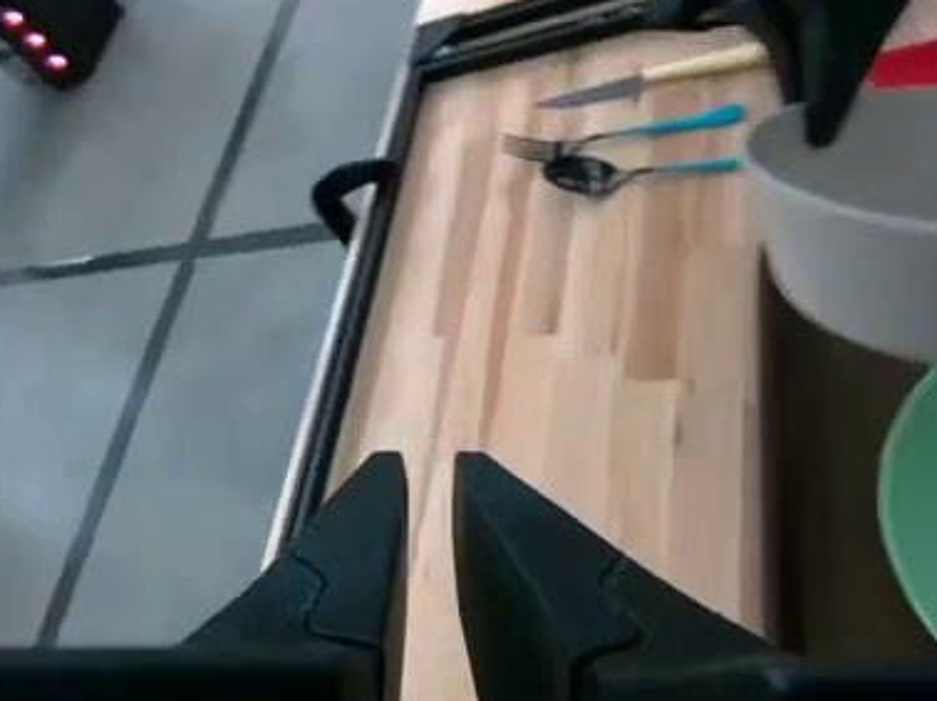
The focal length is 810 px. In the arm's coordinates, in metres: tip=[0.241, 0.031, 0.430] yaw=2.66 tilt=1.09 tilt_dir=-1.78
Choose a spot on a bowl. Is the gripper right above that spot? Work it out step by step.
Bowl: pixel (923, 263)
Spot straight below the gripper: below the picture
Gap right in the picture ≈ 0.110 m
Gap up in the picture ≈ 0.124 m
Picture right, in the arm's axes = (cos(yaw), sin(yaw)) = (cos(2.66), sin(2.66)) = (-0.886, 0.463)
Picture up, in the arm's axes = (-sin(yaw), cos(yaw)) = (-0.463, -0.886)
Move = gap right × picture right + gap up × picture up = 0.110 × (-0.886, 0.463) + 0.124 × (-0.463, -0.886) = (-0.155, -0.059) m
Target = tip + move = (0.241, 0.031) + (-0.155, -0.059) = (0.086, -0.028) m
Distance to move = √((-0.155)² + (-0.059)²) = 0.166 m
Lined up (within 0.02 m)? 0.166 ≥ 0.02, so no
